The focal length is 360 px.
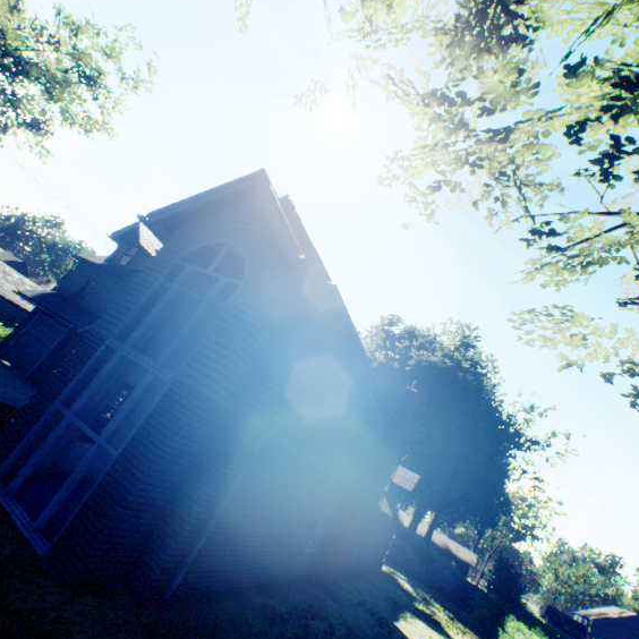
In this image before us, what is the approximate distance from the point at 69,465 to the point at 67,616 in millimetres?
5823

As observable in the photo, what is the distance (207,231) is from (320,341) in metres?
4.17

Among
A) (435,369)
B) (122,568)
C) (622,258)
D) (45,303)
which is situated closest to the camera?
(622,258)

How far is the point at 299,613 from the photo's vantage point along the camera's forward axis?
31.1 feet

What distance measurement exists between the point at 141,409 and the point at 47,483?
9.71 feet

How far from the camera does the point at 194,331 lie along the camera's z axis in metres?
12.0

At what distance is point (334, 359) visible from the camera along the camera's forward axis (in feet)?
32.4

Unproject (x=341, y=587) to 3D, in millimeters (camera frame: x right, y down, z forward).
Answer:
(930, 11155, 14748)

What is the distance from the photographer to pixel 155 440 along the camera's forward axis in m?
6.63

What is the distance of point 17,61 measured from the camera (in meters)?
21.4

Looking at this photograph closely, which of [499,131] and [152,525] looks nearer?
[499,131]

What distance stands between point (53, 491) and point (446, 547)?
75.9 metres

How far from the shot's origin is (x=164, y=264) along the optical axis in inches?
371

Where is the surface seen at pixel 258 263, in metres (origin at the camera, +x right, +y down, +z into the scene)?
(-1.38, -1.27, 8.34)

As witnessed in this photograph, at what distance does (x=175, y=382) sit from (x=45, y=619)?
148 inches

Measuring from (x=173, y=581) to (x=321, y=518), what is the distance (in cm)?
682

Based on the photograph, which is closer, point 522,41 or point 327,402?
point 522,41

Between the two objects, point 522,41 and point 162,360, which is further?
point 162,360

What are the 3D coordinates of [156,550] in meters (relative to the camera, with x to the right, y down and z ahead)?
(-3.03, 4.31, 6.69)

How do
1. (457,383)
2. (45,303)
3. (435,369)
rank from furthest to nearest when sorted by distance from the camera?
(457,383), (435,369), (45,303)

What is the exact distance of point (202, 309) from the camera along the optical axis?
809 cm

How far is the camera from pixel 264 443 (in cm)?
817

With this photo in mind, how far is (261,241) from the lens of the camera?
8717 mm
